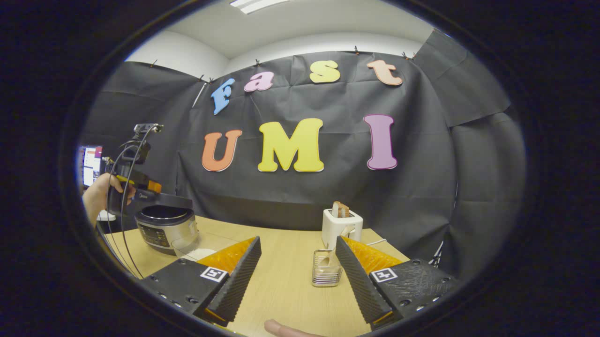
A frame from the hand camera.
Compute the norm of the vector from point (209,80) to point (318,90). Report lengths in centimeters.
118
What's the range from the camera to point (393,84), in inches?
22
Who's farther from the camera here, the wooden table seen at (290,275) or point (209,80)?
point (209,80)
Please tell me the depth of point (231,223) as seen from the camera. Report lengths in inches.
32
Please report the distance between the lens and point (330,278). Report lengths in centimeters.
31
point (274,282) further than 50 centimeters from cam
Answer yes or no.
no
